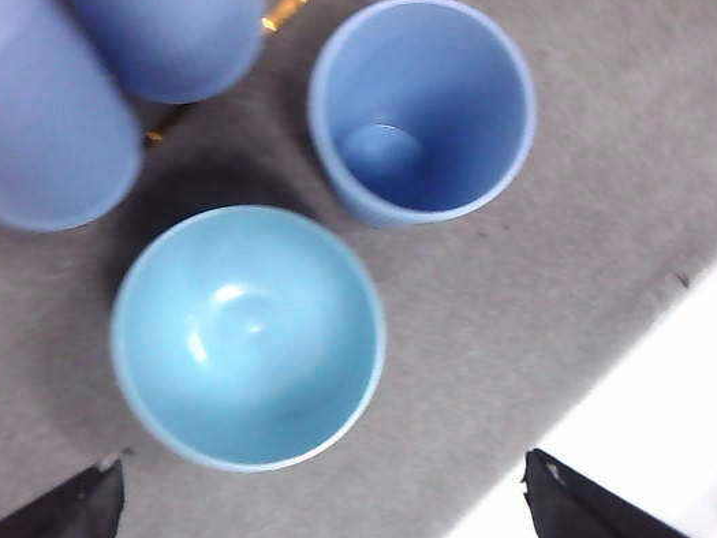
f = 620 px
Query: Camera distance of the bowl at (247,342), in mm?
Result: 326
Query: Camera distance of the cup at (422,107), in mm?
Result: 303
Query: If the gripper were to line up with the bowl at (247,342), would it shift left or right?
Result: left
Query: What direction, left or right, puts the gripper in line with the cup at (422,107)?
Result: right
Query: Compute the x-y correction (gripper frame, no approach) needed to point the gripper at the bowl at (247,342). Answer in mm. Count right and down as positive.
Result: (-42, 53)
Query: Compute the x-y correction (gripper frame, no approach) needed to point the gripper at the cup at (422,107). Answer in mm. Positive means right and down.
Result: (46, -63)
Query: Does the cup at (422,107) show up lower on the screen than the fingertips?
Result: no
